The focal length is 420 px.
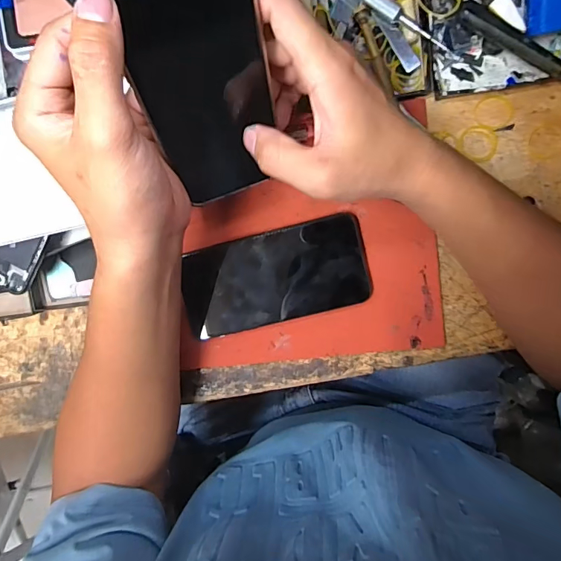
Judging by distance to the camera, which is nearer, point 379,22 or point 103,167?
point 103,167

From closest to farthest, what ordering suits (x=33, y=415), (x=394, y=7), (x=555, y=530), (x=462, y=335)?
(x=555, y=530) → (x=394, y=7) → (x=462, y=335) → (x=33, y=415)

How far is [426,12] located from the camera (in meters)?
0.321

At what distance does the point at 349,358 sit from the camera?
14.50 inches

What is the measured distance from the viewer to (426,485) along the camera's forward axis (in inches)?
11.37

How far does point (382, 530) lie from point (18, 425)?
13.32 inches

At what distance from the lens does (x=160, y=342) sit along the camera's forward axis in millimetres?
297

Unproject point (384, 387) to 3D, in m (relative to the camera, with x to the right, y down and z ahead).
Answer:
(0.122, 0.126, 0.503)

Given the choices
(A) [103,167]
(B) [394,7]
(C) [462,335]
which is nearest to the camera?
(A) [103,167]

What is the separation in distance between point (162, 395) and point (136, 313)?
8.8 cm

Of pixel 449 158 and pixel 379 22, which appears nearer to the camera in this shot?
pixel 449 158

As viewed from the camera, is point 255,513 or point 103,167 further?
point 255,513

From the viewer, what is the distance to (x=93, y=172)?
20.5 cm

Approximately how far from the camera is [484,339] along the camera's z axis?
357 mm

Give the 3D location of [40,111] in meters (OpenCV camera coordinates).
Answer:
(-0.120, -0.084, 0.210)

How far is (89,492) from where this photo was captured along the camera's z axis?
0.318m

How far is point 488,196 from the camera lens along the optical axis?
0.866 feet

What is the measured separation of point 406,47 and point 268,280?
212mm

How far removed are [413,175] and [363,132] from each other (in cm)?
4.4

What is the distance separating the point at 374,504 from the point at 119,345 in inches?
8.05

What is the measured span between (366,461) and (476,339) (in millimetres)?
137

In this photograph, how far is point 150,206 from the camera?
8.78 inches

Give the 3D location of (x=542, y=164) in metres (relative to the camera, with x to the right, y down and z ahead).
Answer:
(0.208, -0.092, 0.337)
